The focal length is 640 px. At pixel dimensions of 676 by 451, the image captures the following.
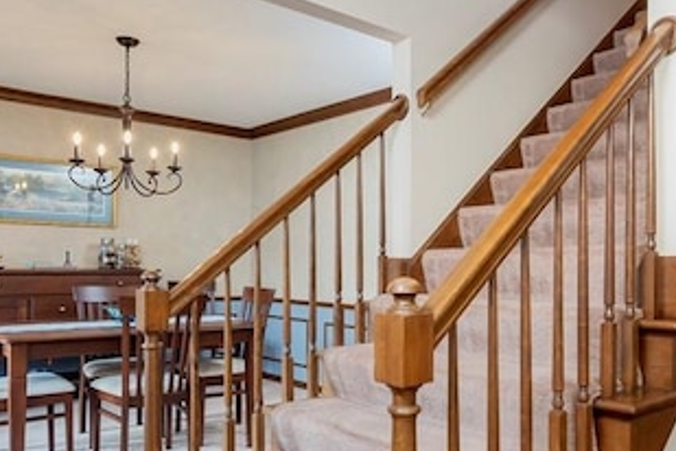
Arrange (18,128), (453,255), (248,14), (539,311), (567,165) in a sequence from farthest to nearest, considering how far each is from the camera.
(18,128)
(248,14)
(453,255)
(539,311)
(567,165)

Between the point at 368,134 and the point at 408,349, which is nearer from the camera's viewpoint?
the point at 408,349

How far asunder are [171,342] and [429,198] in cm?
185

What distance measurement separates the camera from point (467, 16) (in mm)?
2919

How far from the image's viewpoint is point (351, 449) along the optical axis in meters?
1.89

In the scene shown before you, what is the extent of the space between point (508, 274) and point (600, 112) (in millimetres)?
975

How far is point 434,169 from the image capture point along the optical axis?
2.72 metres

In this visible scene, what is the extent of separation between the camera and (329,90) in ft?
17.7

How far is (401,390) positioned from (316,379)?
139 centimetres

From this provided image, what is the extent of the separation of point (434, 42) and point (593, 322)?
59.1 inches

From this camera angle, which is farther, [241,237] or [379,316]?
[241,237]

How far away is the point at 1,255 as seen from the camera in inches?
217

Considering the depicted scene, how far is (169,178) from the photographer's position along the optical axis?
6287 mm

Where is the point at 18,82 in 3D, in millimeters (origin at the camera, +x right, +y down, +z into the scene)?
(-2377, -1068, 5360)

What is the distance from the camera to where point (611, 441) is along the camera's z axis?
148 centimetres

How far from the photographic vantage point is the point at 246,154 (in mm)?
6861

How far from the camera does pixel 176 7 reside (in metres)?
3.76

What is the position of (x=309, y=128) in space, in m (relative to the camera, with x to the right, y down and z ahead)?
(-0.22, -0.89, 6.12)

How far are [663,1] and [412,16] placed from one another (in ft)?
3.75

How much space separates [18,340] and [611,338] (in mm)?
2844

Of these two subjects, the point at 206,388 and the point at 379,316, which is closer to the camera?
the point at 379,316

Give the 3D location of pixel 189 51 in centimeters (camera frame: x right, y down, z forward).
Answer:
(-94, -114, 450)

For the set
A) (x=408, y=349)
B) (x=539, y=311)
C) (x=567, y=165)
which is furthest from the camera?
(x=539, y=311)
